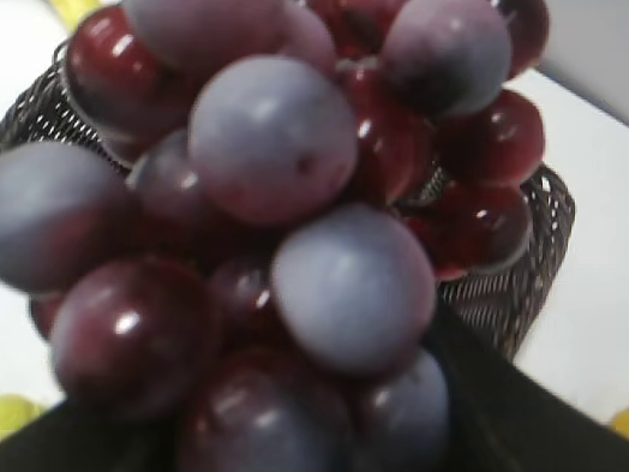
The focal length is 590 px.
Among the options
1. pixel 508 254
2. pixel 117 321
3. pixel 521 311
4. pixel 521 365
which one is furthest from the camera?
pixel 521 365

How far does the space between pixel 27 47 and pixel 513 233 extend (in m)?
0.450

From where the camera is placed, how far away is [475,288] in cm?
32.3

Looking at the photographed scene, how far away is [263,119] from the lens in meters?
0.066

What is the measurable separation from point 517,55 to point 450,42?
1.00 inches

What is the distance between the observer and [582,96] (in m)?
0.411

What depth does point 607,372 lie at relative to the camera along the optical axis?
0.350 meters

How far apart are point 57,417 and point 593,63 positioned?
416mm

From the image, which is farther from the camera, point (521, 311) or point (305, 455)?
point (521, 311)

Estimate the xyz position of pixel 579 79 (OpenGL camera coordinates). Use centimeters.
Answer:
(18.5, 10.9, -40.9)

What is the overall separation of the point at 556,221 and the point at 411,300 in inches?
9.85

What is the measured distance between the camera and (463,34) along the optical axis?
0.080 meters

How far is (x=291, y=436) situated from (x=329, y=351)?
11 mm

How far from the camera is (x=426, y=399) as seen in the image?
0.260ft

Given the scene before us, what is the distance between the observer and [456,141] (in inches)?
4.09

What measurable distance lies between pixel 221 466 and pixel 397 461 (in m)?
0.023

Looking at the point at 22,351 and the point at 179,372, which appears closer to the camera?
the point at 179,372

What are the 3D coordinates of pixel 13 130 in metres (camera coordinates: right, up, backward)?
(-0.194, 0.068, -0.379)

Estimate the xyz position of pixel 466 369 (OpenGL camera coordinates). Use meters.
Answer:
(0.021, -0.018, -0.084)

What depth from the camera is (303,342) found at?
73 millimetres

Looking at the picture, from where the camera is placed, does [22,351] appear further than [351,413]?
Yes

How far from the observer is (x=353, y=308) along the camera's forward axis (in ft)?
0.229

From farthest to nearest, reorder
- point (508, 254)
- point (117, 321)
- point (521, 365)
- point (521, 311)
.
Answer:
1. point (521, 365)
2. point (521, 311)
3. point (508, 254)
4. point (117, 321)
